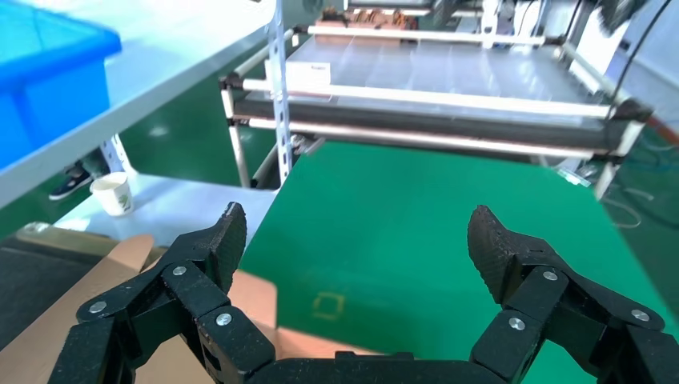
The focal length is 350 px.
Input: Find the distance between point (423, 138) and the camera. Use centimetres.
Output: approximately 93.2 cm
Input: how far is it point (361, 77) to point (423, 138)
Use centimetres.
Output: approximately 30.4 cm
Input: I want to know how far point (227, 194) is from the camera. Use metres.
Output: approximately 0.816 m
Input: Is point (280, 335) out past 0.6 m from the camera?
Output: no
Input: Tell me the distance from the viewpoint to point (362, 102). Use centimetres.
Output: approximately 98.3 cm
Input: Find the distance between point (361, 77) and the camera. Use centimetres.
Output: approximately 108.0 cm
